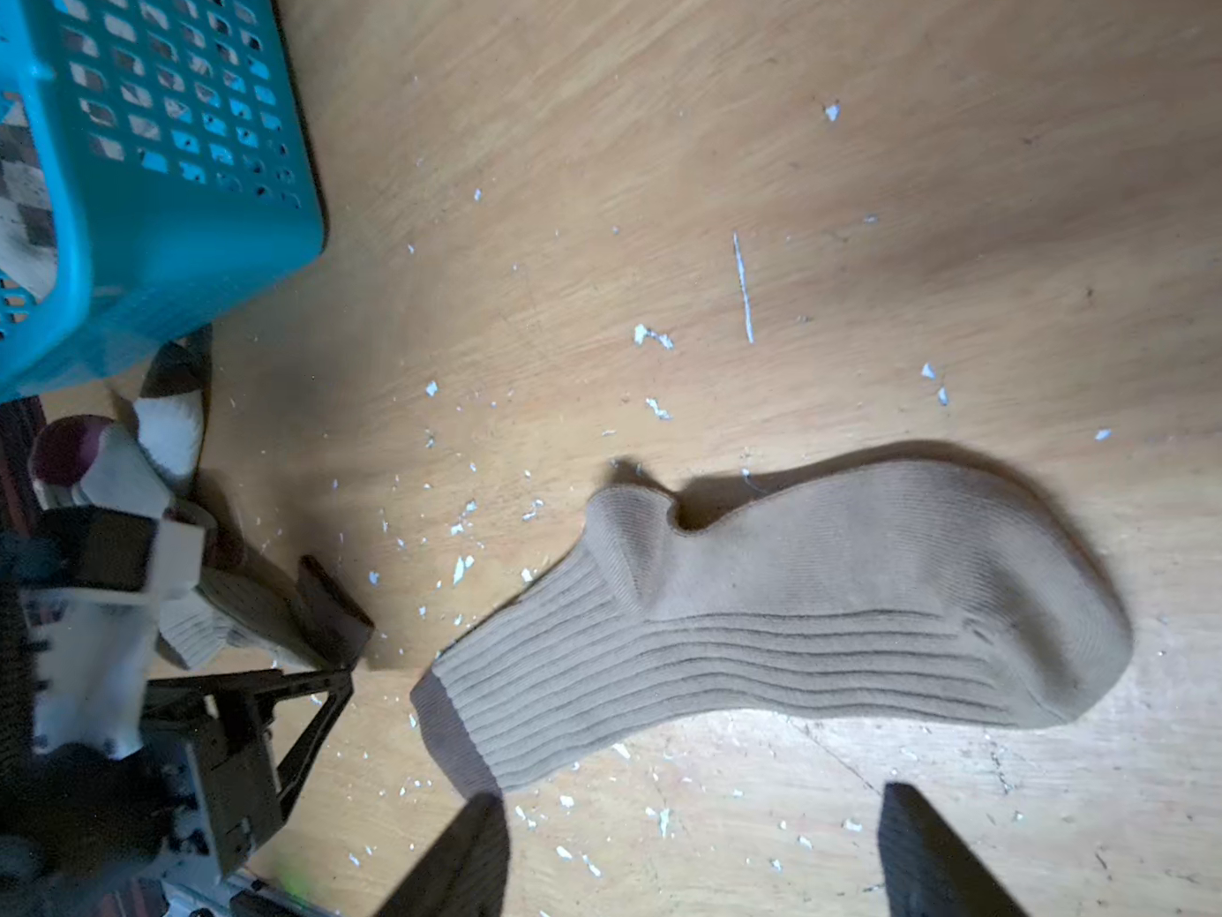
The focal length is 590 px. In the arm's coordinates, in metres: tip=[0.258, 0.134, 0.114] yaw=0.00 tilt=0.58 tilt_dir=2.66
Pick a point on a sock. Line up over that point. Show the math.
Sock: pixel (894, 589)
Going straight down, the gripper lands at: (850, 596)
Gap right in the picture ≈ 0.012 m
Gap up in the picture ≈ 0.005 m
Picture right, in the arm's axes = (cos(yaw), sin(yaw)) = (cos(0.00), sin(0.00)) = (1.000, 0.000)
Picture up, in the arm's axes = (-sin(yaw), cos(yaw)) = (0.000, 1.000)
Move = gap right × picture right + gap up × picture up = 0.012 × (1.000, 0.000) + 0.005 × (0.000, 1.000) = (0.012, 0.005) m
New position = tip + move = (0.258, 0.134) + (0.012, 0.005) = (0.270, 0.139) m
Length of the move = √(0.012² + 0.005²) = 0.013 m
Lined up before moving (within 0.02 m)? 0.013 < 0.02, so yes
